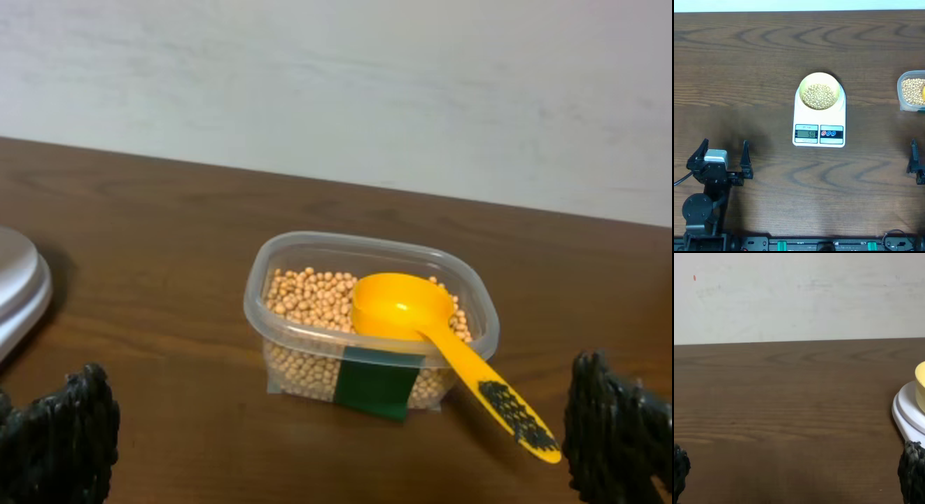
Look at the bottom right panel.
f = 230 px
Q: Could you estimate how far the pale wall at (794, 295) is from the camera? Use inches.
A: approximately 21.6 in
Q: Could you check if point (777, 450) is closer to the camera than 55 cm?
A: yes
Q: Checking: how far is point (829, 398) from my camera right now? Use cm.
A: approximately 39.6 cm
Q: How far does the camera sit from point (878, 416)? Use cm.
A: approximately 35.7 cm
